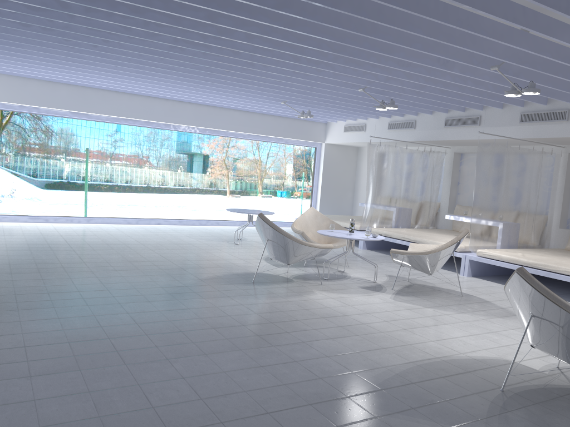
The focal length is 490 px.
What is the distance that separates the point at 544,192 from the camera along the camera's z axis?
7541mm

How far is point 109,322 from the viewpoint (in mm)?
3626

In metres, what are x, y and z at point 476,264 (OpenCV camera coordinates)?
(2.64, 0.70, 6.82)

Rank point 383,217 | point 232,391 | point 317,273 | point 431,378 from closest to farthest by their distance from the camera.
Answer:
point 232,391 < point 431,378 < point 317,273 < point 383,217

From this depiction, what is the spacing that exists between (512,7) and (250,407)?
3341mm

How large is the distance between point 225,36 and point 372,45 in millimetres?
1425

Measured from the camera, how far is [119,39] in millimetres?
5255

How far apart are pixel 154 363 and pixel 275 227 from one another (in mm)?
2492

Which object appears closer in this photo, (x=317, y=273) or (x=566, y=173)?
(x=317, y=273)

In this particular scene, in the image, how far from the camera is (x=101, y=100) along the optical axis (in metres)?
8.85

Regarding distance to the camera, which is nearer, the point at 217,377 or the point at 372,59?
the point at 217,377

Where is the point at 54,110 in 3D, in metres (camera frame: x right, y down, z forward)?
(-4.02, -1.80, 8.62)

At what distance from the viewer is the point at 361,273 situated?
20.8ft

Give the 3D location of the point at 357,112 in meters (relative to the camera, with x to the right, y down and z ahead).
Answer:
(1.35, -1.89, 9.16)

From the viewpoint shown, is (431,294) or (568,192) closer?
(431,294)

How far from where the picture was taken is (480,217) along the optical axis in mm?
6863

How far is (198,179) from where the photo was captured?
11.8 meters

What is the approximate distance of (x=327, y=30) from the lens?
178 inches

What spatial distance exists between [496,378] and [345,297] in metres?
2.01

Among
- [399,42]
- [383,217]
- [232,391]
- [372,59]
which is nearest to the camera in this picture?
[232,391]

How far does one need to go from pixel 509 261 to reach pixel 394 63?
2.90 m

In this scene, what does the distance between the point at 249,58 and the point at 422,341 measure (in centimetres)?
364

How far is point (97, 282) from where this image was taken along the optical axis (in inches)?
189
